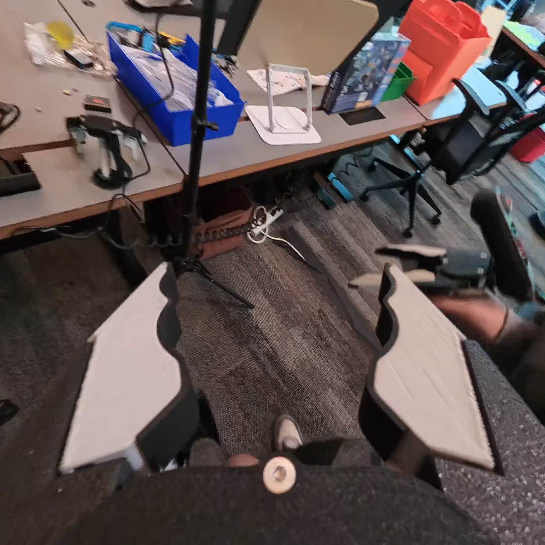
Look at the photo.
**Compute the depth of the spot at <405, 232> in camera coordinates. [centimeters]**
194.9 cm

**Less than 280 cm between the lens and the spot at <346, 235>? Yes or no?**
yes

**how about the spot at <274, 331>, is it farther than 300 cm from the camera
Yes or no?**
no

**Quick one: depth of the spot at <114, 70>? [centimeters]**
81.3 cm

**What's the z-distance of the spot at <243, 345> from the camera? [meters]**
1.256 m

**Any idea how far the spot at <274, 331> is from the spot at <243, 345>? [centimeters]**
16.6 cm

